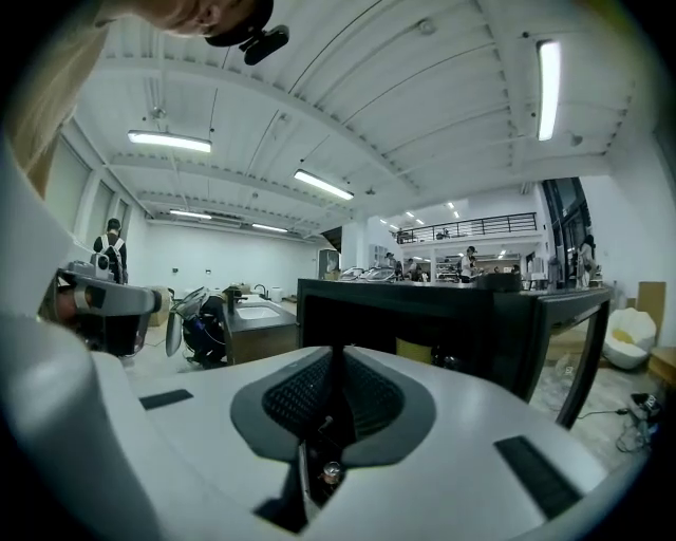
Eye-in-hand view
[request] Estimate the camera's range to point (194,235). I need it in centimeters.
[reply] 424.2
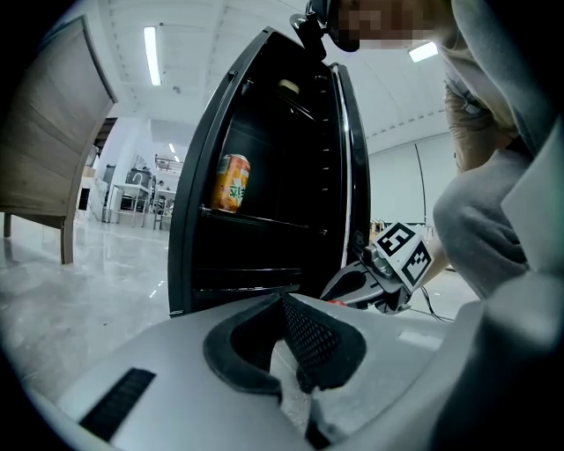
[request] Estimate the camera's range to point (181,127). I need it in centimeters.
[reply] 273.3
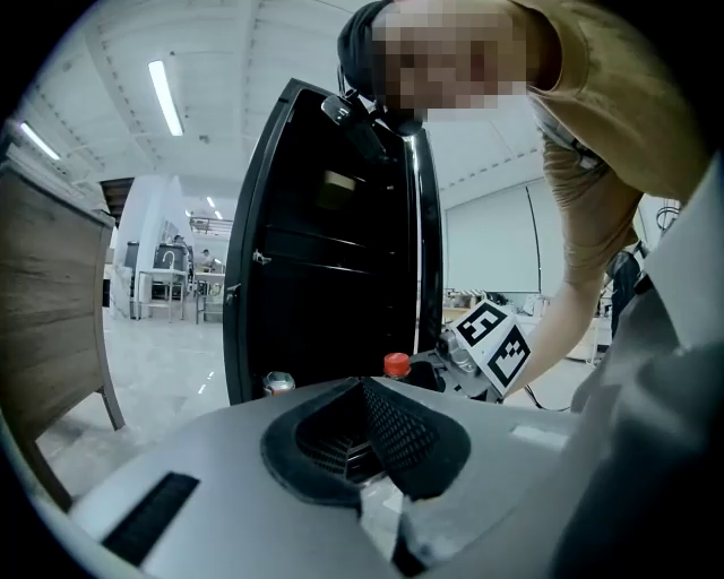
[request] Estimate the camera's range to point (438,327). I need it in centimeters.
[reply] 35.7
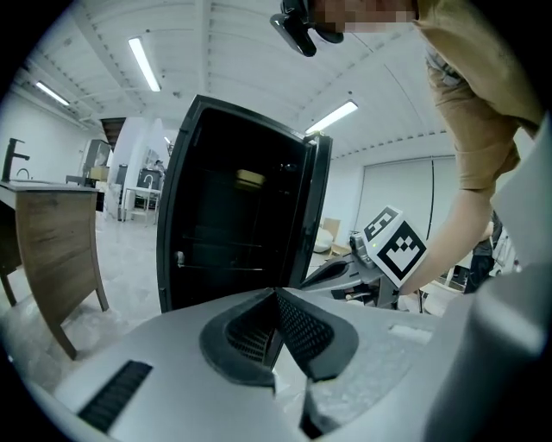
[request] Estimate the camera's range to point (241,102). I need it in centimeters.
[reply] 212.3
